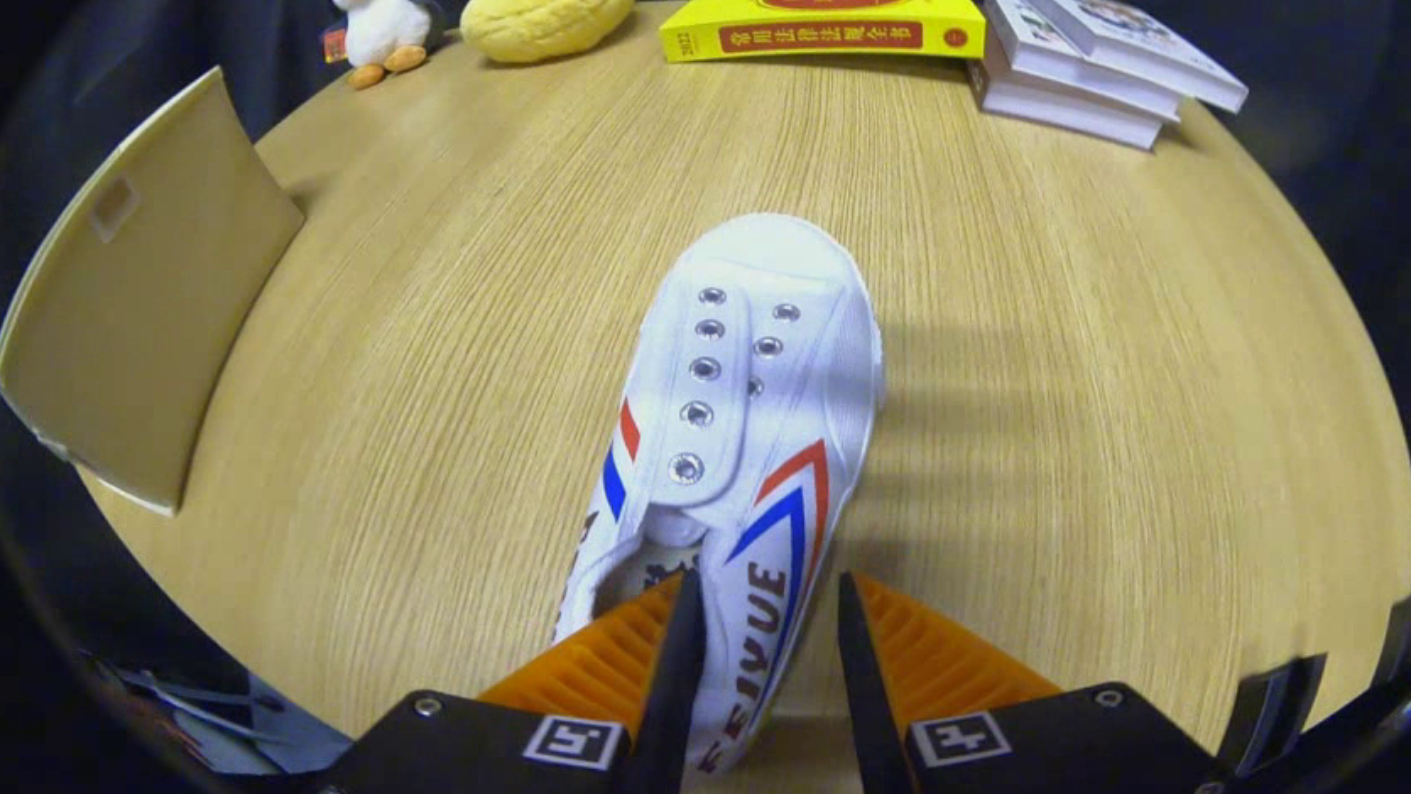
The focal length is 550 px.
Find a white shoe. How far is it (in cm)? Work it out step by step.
Location: (752, 399)
Endpoints: (607, 455), (836, 522)
Apparent size = sqrt((836 - 607)^2 + (522 - 455)^2) = 239 px
True size ≈ 6.9 cm
Depth = focal length * true size / apparent size = 550 * 6.9 / 239 = 15.9 cm
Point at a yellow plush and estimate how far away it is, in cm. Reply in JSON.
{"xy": [550, 5], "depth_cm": 36.3}
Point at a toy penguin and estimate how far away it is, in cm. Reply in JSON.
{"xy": [414, 27], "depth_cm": 44.7}
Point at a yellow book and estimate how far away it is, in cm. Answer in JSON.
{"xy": [864, 14], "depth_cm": 33.8}
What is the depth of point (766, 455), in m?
0.16
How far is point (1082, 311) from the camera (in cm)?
25.3
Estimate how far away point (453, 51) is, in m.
0.49
